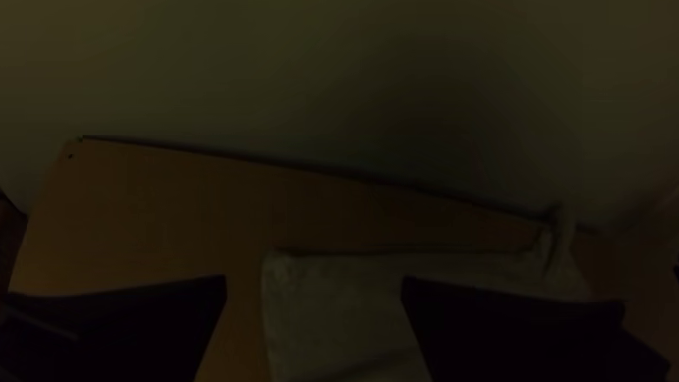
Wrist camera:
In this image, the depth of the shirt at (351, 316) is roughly 288 millimeters.
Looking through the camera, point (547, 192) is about 484 millimeters away.
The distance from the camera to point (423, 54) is 266 millimeters.
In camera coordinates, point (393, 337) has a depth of 287 millimeters.
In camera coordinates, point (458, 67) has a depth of 277 millimeters.
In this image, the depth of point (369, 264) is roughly 327 millimeters.
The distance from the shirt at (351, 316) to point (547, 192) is 457 millimeters.
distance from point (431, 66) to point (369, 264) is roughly 222 millimeters
